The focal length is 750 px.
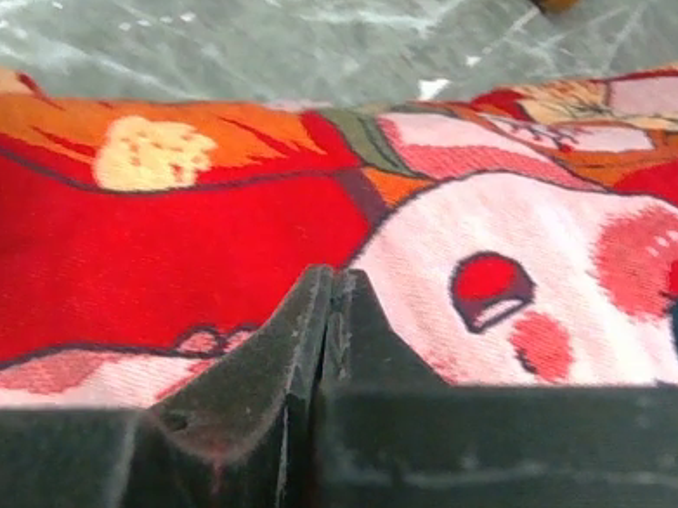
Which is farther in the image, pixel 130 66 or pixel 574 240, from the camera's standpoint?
pixel 130 66

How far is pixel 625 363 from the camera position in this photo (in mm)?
203

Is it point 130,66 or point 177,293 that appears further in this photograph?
point 130,66

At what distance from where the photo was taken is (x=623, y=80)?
425 mm

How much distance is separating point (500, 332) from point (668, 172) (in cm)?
10.7

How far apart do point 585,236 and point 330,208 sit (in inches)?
3.02

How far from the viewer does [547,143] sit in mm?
258

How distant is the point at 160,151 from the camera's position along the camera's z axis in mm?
211

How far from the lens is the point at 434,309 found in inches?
7.66

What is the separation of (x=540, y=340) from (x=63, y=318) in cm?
12.2

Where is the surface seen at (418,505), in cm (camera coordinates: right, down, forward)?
(0.3, 1.0, 3.2)

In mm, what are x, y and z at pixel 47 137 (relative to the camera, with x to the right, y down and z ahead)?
(-82, -33, 212)

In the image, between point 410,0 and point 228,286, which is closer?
point 228,286

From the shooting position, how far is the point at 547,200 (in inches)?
8.81

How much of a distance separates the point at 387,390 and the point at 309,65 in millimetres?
354

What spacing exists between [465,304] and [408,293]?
0.015m

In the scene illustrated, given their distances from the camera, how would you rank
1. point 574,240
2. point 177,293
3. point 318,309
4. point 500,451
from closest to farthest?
point 500,451, point 318,309, point 177,293, point 574,240

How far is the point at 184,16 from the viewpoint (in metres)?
0.349

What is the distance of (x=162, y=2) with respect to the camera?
345 millimetres

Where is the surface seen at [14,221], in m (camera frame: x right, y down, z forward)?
(-0.086, -0.009, 0.203)

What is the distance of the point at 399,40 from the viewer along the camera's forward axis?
403 mm

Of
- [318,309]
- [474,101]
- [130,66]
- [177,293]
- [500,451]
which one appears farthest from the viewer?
[474,101]

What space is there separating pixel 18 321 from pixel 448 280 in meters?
0.112
